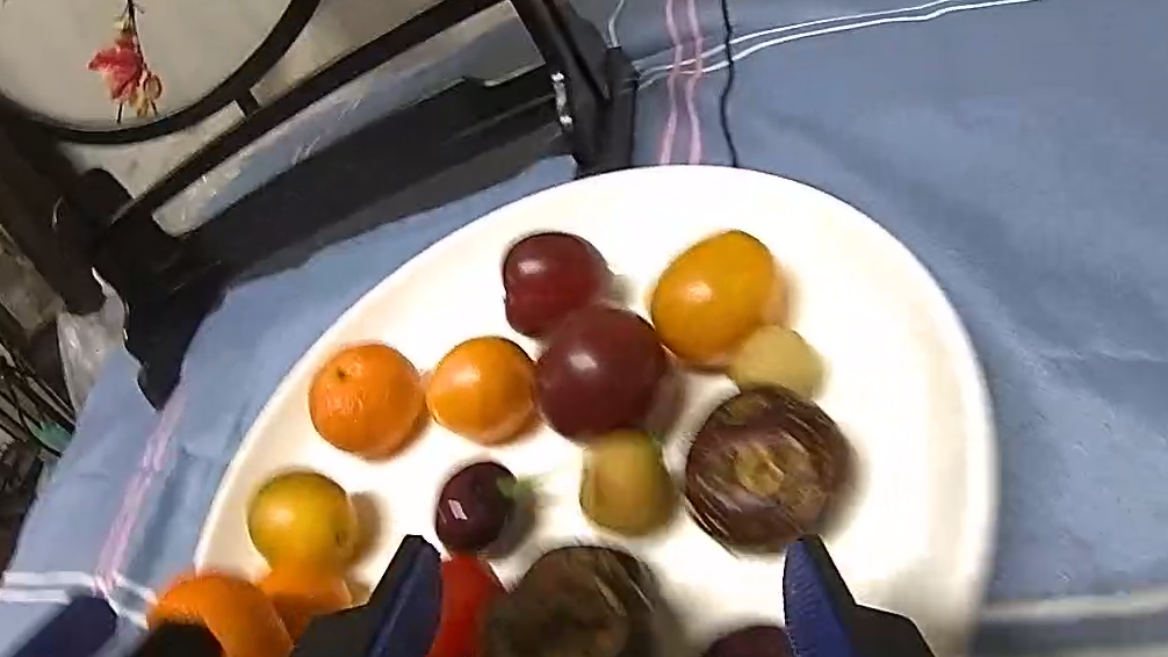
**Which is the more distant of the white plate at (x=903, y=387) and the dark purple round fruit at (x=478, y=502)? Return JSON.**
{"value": "dark purple round fruit"}

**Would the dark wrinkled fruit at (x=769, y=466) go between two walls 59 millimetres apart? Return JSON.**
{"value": true}

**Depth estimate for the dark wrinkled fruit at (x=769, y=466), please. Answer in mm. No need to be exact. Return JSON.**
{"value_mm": 160}

